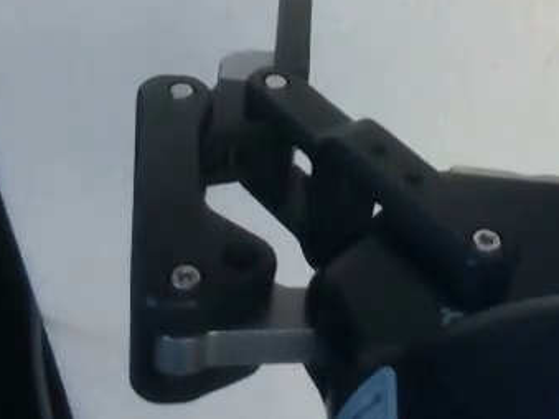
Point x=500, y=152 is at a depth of 54.1 cm.
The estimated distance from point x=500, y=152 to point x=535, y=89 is 4.6 cm.
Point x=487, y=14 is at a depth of 48.0 cm.
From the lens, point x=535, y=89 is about 51.0 cm away.
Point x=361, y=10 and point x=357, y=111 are 6.3 cm apart.
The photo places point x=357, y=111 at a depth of 52.9 cm.
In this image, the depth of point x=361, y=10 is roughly 48.5 cm.
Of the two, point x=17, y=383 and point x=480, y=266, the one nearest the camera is point x=480, y=266.
